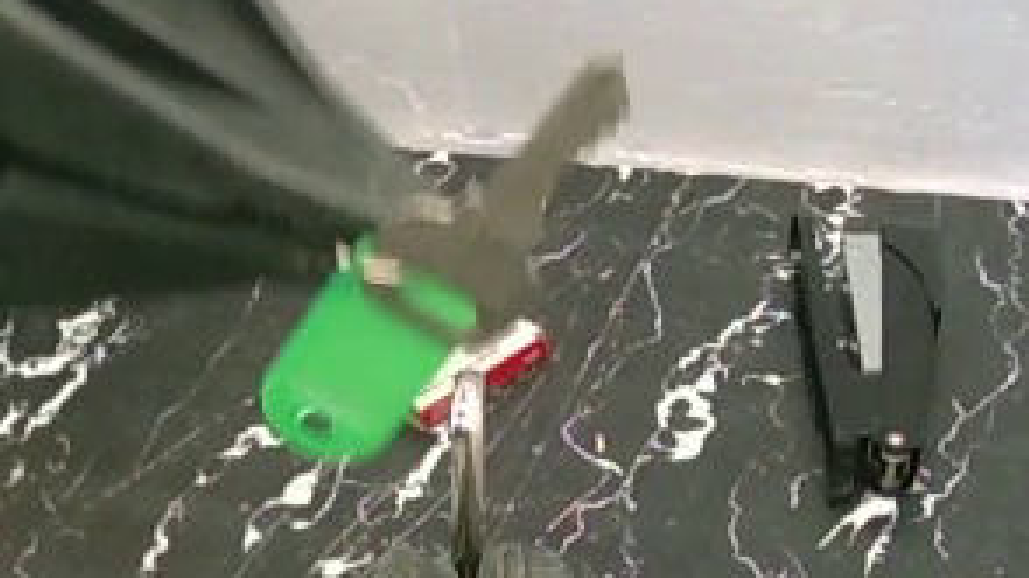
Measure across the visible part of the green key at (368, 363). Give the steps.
Actual span ≈ 2.1 cm
Opposite edges: (303, 318), (415, 397)
Span in pixels = √((415 − 303)² + (397 − 318)²) = 137 px
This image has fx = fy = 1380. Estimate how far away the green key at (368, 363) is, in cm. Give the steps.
Distance = focal length × actual span / span in pixels = 1380 × 2.1 / 137 = 21.2 cm
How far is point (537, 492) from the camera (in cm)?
54.4
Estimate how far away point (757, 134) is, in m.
0.688
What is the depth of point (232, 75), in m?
0.219
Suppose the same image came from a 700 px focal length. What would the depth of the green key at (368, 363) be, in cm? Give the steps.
Distance = focal length × actual span / span in pixels = 700 × 2.1 / 137 = 10.7 cm
